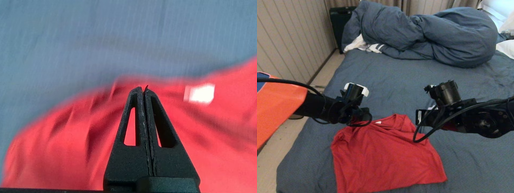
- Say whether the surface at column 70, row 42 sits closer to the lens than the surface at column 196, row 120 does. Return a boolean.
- true
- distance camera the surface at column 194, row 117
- Close to 8.3 inches.
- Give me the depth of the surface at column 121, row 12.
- The depth is 7.5 inches.
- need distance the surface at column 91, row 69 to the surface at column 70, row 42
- Just about 1.4 inches.
